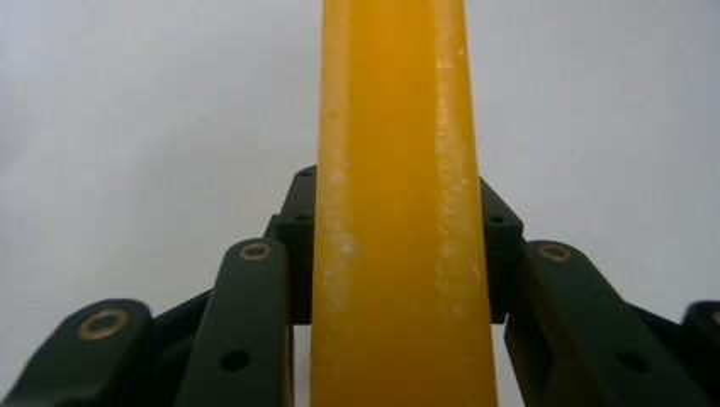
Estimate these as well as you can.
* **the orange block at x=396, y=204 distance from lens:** 0.07 m
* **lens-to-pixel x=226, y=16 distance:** 0.19 m
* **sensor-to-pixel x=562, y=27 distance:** 0.21 m
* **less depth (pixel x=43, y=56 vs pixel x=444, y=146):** pixel x=444, y=146
